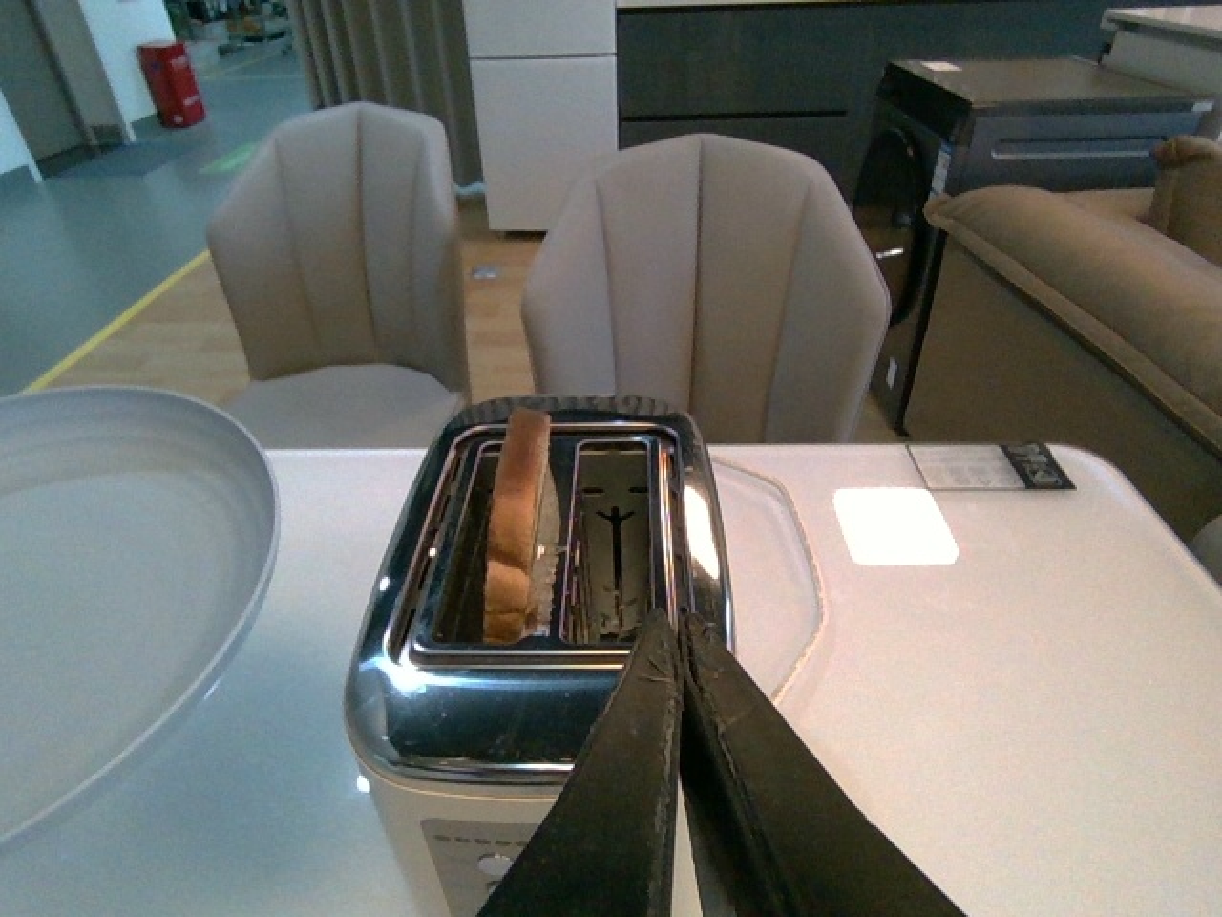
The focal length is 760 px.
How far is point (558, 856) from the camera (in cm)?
6.1
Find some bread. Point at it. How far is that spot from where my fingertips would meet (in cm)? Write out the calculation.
Where the fingertips would meet: at (670, 637), depth ≈ 10.0 cm
Bread: at (510, 600), depth ≈ 31.6 cm
Forward = object depth - fingertip depth = 31.6 - 10.0 = 21.6 cm
Right of the fingertips ≈ -4.9 cm
Down from the fingertips ≈ 3.3 cm
Distance = sqrt(forward^2 + right^2 + down^2) = sqrt(21.6^2 + (-4.9)^2 + 3.3^2) = 22.4 cm
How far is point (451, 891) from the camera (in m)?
0.30
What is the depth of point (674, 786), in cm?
7.3
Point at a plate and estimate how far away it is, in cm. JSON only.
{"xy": [138, 495], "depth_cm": 30.2}
